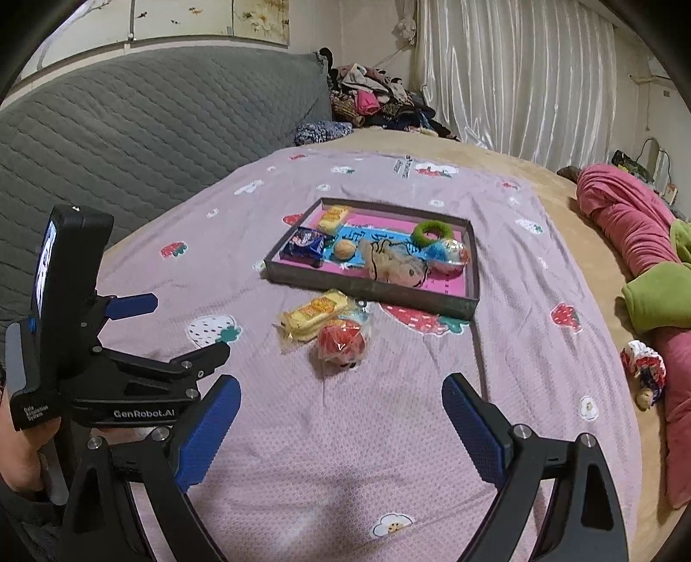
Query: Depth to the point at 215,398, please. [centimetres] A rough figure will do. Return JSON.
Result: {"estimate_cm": 9}
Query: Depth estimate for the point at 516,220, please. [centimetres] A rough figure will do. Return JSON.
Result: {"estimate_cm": 51}
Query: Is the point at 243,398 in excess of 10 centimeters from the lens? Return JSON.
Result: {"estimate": true}
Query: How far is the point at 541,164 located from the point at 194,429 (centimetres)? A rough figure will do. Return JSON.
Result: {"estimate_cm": 302}
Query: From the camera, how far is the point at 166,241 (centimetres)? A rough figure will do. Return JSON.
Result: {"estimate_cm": 46}
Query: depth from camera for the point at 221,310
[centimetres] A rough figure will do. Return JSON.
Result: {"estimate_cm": 33}
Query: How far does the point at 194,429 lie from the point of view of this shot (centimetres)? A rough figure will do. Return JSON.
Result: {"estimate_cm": 7}
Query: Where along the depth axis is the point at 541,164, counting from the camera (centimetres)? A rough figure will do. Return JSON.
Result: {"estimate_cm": 181}
